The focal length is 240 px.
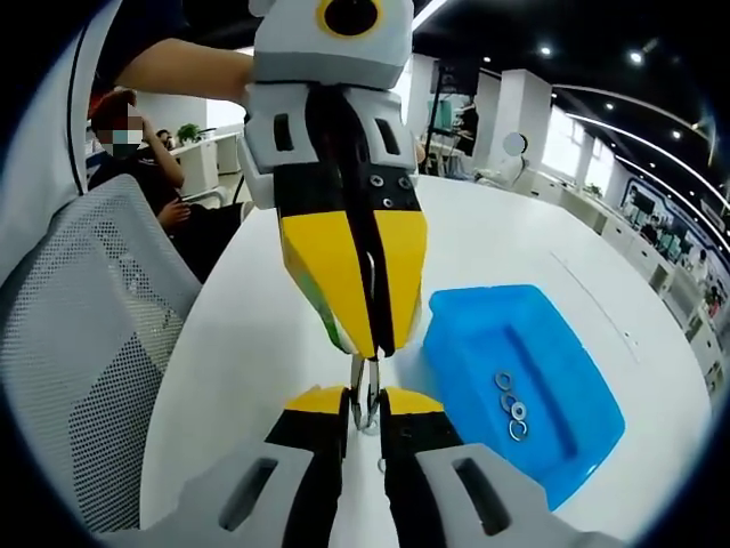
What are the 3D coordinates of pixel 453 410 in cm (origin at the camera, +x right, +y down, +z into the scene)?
(5.8, 8.9, 13.9)

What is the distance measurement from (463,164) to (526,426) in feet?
8.237

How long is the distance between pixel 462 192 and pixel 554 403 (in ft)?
1.952

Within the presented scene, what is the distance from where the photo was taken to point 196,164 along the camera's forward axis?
225.0 centimetres

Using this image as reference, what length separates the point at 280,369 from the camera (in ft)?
0.539

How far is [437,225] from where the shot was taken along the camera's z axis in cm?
39.7

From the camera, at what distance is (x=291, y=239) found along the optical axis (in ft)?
0.227

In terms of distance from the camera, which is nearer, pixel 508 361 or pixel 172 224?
pixel 508 361

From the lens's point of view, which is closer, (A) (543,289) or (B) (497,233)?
(A) (543,289)

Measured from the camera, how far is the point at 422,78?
2.961m

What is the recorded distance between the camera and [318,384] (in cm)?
16.0

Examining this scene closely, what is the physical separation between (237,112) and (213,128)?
20.23 inches

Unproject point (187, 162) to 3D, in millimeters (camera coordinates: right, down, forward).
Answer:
(-2311, -1496, 2185)

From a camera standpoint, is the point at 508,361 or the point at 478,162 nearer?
the point at 508,361

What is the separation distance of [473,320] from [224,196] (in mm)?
1087

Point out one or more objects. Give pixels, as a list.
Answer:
- mesh chair [81,343]

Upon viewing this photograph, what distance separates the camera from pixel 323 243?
7.2 centimetres

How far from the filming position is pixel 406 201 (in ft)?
0.282
